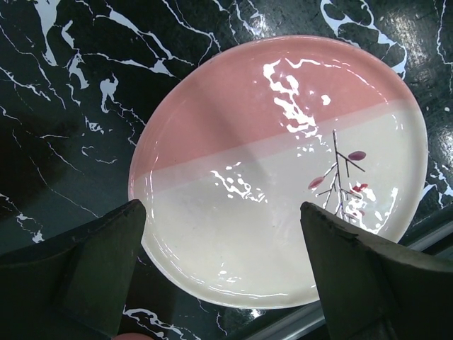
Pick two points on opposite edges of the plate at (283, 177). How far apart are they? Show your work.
Physical size ≈ 20.8 cm
Edge pixels: (151, 260), (401, 79)
Size in the image = sqrt((401 - 151)^2 + (260 - 79)^2) = 309 px
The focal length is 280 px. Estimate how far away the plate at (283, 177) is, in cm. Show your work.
Distance from the camera = focal length * physical size / size in the image = 280 * 20.8 / 309 = 18.8 cm
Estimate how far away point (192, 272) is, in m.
0.22
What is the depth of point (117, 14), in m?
0.15
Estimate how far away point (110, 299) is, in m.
0.10
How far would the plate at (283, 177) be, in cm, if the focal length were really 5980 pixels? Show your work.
Distance from the camera = focal length * physical size / size in the image = 5980 * 20.8 / 309 = 402.5 cm
